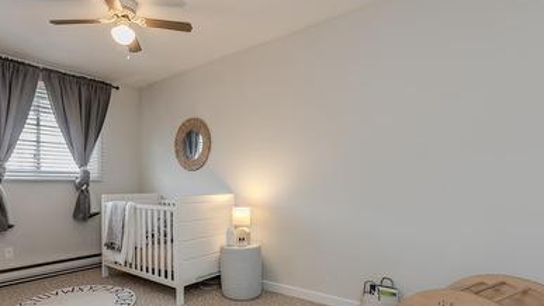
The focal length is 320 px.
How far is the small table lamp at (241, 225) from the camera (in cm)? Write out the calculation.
Opposite edges: (241, 206), (241, 245)
Actual size: about 36.6 cm
Size in the image = 245 - 206 = 39 px
Distance = focal length * actual size / size in the image = 320 * 36.6 / 39 = 300.3 cm
